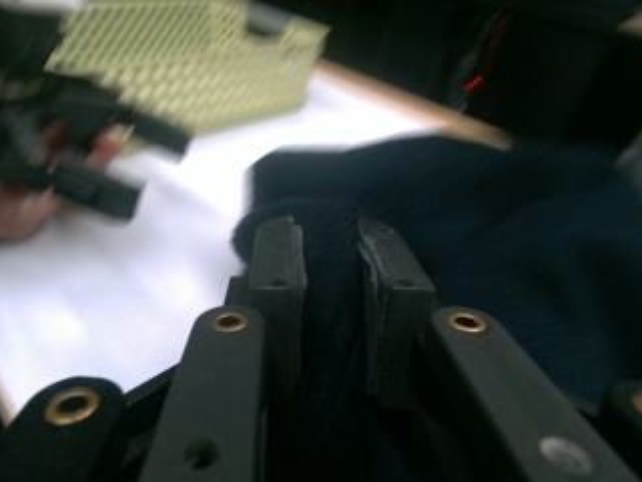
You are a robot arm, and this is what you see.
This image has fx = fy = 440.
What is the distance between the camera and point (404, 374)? around 3.2 inches
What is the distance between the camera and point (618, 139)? around 59.4 inches
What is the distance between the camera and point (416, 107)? around 23.4 inches
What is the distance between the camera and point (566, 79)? around 61.5 inches
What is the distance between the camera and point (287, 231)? around 3.9 inches
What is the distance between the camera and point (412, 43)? around 60.6 inches
